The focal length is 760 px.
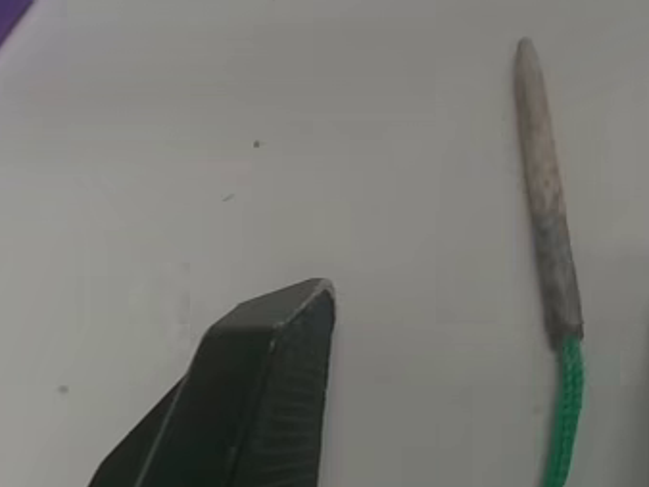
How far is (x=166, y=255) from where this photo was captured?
11.5cm

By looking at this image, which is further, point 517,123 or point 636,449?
point 517,123

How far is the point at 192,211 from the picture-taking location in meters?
0.12

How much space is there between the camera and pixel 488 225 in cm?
10.6

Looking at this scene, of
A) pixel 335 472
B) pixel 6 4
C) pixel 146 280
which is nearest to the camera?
pixel 335 472

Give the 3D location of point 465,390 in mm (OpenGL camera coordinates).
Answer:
(18, -19, -95)

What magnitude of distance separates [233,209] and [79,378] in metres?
0.03

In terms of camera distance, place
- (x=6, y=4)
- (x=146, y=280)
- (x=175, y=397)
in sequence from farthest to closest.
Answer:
1. (x=6, y=4)
2. (x=146, y=280)
3. (x=175, y=397)

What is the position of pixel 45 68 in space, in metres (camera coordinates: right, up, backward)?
(-0.050, 0.032, -0.143)

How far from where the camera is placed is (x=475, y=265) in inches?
4.08

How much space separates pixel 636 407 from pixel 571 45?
2.42 inches

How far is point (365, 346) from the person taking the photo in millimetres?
101

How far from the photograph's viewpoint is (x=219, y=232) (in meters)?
0.12

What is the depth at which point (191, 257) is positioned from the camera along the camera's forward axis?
0.11 m

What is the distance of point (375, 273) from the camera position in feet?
0.35

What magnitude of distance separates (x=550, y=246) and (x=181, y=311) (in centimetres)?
5.2

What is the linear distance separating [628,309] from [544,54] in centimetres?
4.7

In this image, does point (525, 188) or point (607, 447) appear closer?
point (607, 447)

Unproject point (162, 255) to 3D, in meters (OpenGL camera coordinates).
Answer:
(-0.023, -0.002, -0.116)

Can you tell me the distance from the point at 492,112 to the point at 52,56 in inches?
3.22

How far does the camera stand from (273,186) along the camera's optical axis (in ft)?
0.39

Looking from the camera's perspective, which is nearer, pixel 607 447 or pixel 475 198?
pixel 607 447

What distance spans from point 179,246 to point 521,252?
0.05 metres
